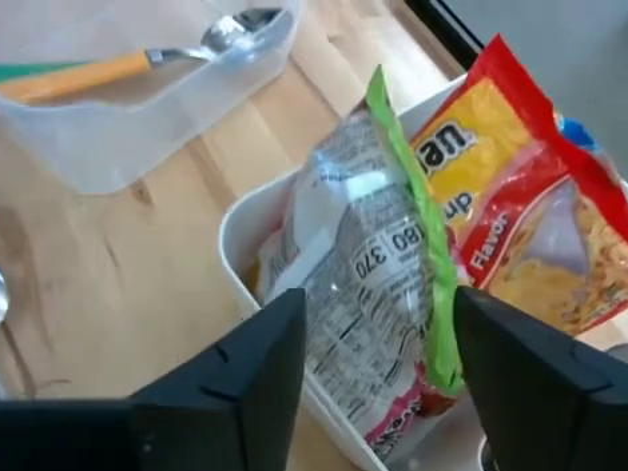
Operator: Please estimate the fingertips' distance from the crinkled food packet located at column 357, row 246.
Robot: Around 0.037m
